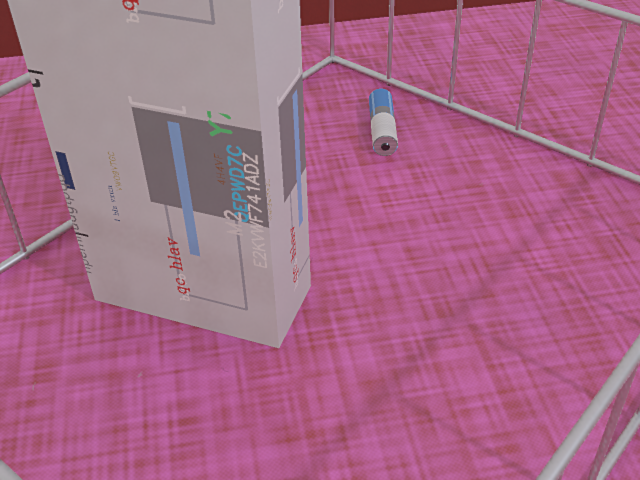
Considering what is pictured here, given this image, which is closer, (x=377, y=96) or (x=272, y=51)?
(x=272, y=51)

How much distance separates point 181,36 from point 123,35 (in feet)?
0.075

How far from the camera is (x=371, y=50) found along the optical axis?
56.3cm

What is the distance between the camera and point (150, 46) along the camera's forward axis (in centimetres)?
28.1

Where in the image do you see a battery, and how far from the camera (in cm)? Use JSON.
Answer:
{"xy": [383, 122], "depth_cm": 47.3}

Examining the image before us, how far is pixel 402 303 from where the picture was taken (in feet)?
1.267

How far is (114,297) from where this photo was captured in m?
0.384

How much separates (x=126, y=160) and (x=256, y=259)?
0.210 feet

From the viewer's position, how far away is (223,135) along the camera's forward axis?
0.296 m

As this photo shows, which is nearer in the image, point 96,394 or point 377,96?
point 96,394

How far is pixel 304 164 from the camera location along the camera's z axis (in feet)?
1.130

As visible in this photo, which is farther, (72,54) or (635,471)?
(635,471)

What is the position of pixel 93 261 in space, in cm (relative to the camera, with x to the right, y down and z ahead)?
(-10.2, 1.0, 37.1)

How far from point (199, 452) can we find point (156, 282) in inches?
3.13

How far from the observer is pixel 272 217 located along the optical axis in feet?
1.049

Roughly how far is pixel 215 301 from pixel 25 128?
0.216 meters

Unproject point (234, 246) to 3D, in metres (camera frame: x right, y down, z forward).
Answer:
(-0.034, 0.003, 0.333)

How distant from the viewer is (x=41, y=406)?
13.63 inches
